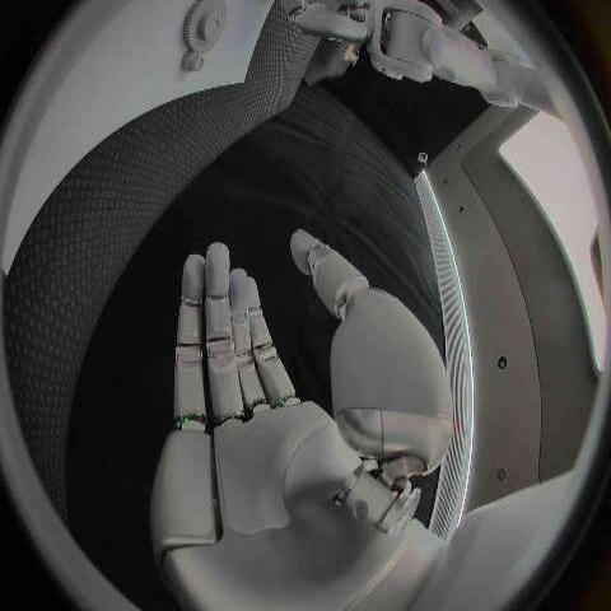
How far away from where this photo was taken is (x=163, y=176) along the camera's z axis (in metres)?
0.173

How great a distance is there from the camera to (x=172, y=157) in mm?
170

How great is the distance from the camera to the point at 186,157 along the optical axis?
7.90 inches

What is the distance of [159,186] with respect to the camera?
0.577 ft

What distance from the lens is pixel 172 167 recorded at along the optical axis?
0.182 m

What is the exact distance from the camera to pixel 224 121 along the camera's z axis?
0.780ft

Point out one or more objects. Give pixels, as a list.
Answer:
- disc [203, 23]
